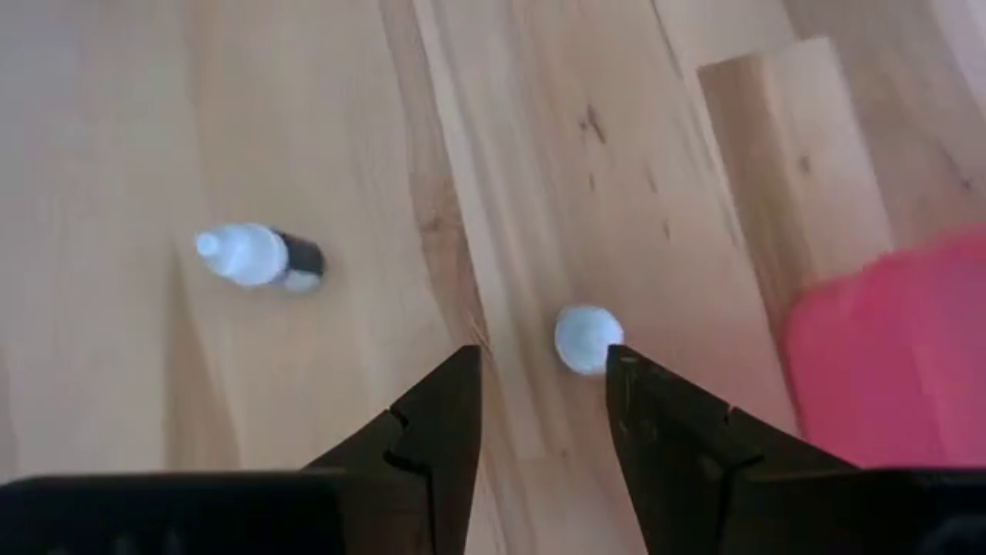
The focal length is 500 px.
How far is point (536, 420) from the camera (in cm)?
16.3
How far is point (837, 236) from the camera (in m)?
0.159
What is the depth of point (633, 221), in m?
0.165
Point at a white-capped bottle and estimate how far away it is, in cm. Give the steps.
Location: (251, 253)
Edge pixels: (257, 285), (263, 225)
Size in the image = sqrt((263 - 257)^2 + (285 - 225)^2) = 60 px
Actual size ≈ 1.7 cm
Distance from the camera = focal length * actual size / size in the image = 500 * 1.7 / 60 = 14.2 cm
